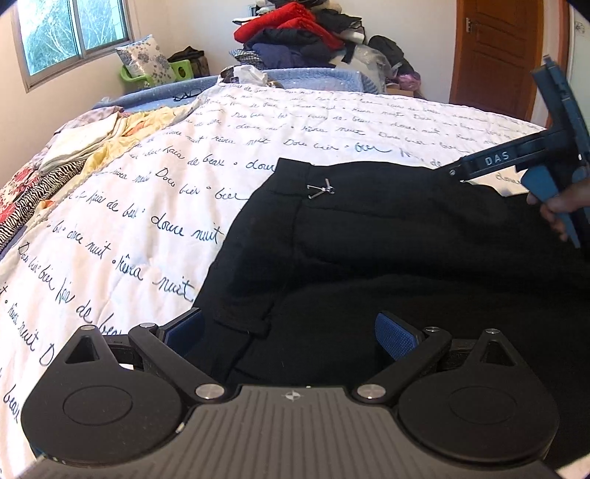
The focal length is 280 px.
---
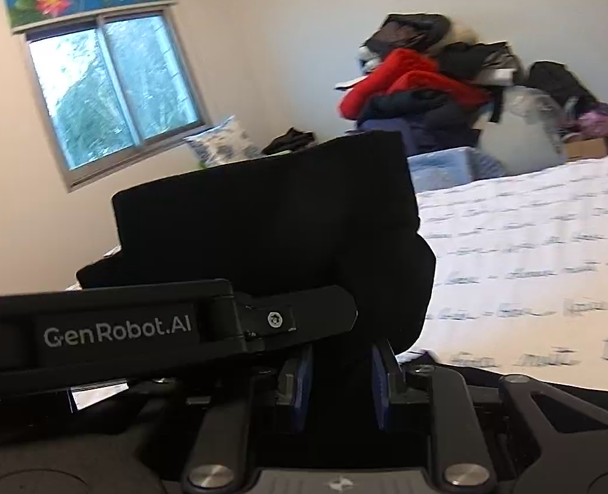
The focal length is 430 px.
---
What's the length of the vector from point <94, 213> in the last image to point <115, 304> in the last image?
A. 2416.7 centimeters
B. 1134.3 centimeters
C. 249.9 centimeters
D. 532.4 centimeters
C

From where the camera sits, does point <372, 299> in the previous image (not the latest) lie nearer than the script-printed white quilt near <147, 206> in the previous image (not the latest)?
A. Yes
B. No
A

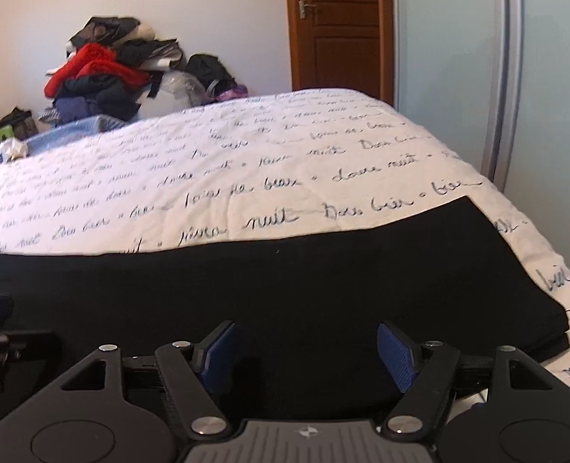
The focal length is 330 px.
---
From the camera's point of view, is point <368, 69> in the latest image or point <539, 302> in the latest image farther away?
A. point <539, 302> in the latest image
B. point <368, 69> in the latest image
B

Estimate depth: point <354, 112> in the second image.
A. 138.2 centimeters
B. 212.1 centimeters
B

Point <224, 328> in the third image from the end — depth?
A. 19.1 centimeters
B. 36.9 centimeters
A

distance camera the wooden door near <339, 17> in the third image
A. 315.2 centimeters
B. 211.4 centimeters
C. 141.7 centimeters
B

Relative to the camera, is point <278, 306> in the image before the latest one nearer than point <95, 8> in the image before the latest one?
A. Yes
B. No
A

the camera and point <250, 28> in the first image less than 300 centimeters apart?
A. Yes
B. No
A

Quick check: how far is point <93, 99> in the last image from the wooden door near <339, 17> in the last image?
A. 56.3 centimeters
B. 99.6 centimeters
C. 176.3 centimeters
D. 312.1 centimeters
C

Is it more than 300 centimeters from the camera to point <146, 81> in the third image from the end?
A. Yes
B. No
B

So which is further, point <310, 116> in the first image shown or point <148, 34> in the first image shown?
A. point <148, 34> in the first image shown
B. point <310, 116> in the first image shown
A

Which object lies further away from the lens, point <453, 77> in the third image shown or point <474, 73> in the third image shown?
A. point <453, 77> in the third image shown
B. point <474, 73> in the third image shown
A

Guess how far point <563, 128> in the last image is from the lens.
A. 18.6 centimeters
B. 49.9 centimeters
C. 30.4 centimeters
B

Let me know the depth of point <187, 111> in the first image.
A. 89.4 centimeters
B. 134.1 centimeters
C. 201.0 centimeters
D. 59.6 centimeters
D

